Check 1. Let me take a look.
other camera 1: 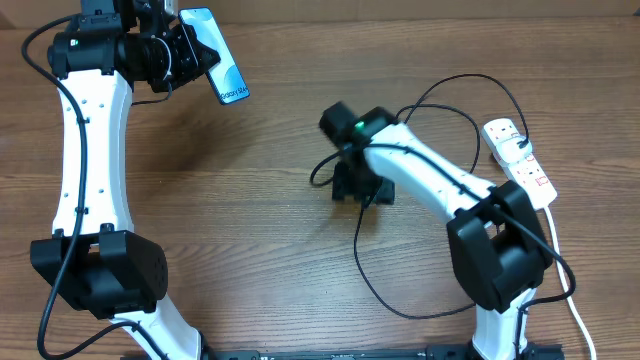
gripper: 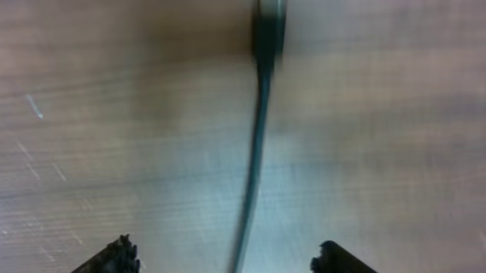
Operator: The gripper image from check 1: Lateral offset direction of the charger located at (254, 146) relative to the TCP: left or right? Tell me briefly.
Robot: Right, as far as I can tell.
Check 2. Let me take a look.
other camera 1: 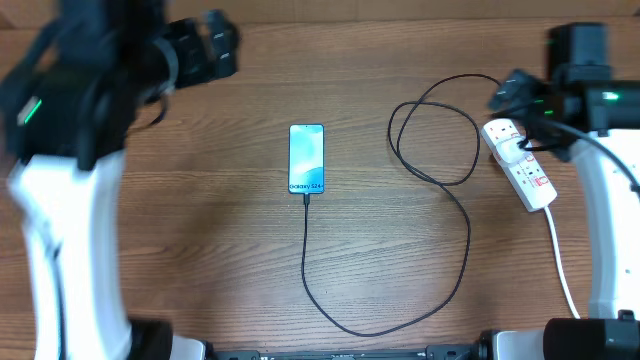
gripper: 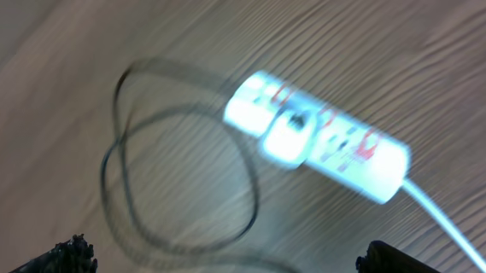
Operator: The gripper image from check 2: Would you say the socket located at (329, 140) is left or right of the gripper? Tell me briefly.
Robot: Confirmed: right.
